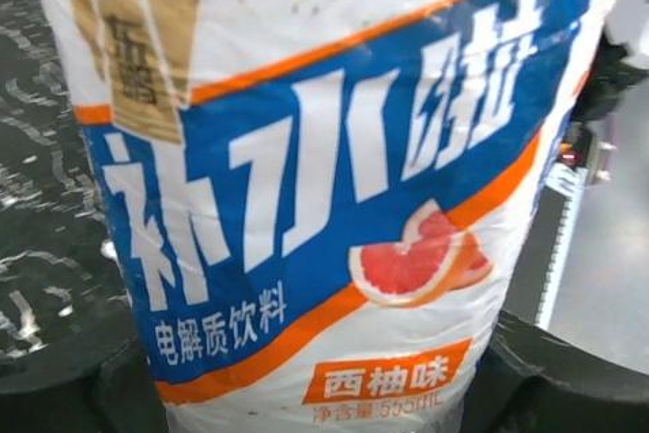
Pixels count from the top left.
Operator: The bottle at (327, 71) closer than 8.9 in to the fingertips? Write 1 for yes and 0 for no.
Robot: 1
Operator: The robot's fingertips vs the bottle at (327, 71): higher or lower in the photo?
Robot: lower
